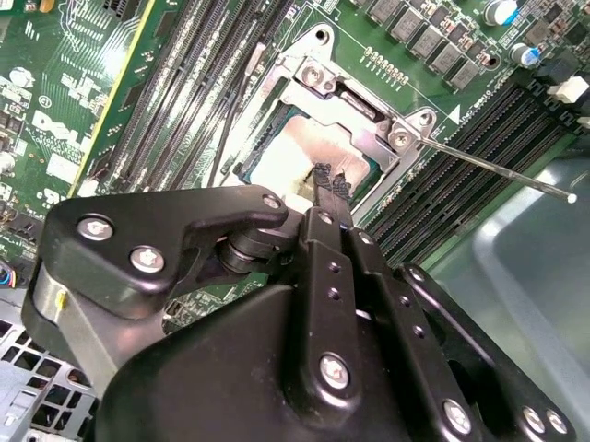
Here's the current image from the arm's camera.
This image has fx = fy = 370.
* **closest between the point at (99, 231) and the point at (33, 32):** the point at (99, 231)
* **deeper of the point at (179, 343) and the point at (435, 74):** the point at (435, 74)
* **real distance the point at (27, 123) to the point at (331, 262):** 0.153m
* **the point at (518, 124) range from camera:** 0.157m
